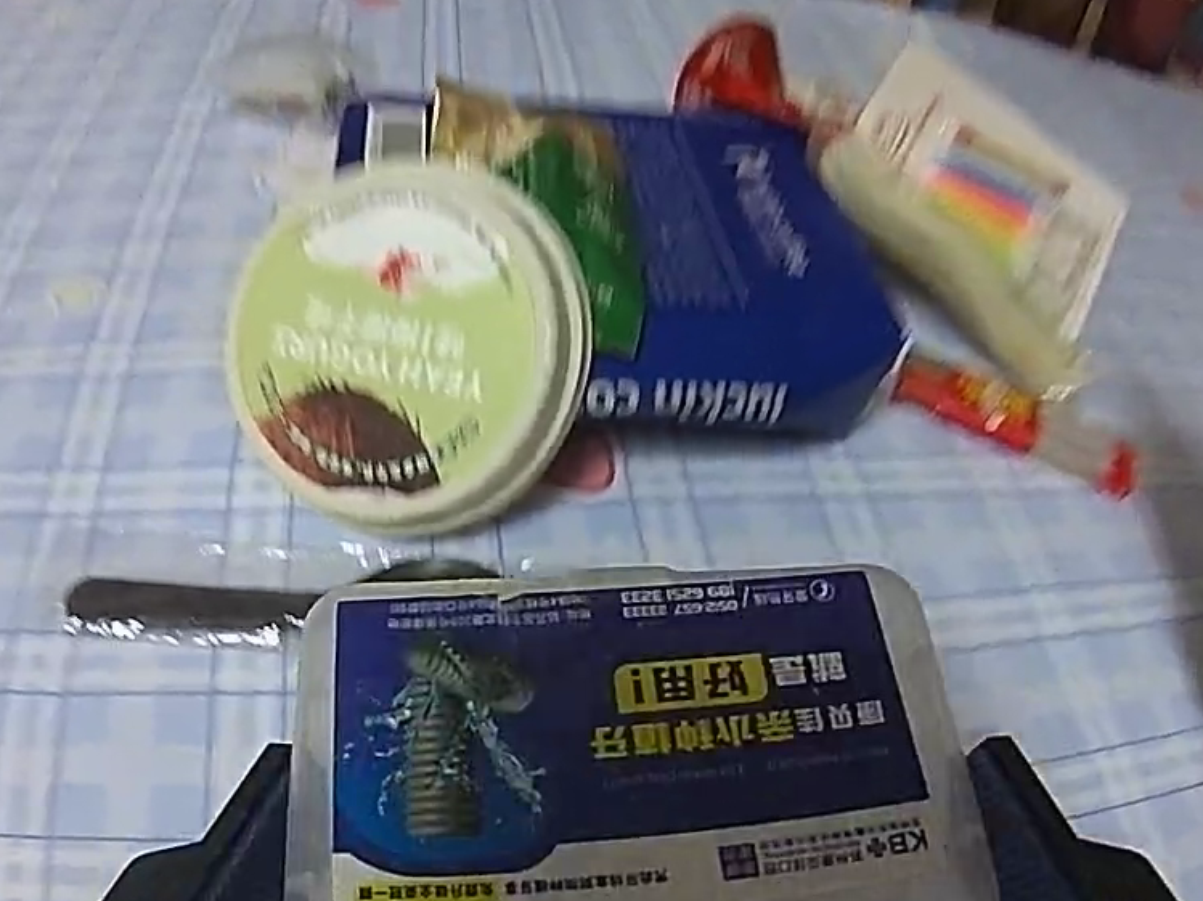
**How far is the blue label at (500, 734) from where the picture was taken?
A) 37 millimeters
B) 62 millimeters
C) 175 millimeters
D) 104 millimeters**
D

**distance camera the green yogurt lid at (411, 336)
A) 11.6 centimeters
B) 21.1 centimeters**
B

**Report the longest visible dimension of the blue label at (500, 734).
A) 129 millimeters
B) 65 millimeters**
B

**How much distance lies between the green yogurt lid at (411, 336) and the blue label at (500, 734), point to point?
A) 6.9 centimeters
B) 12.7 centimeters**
B

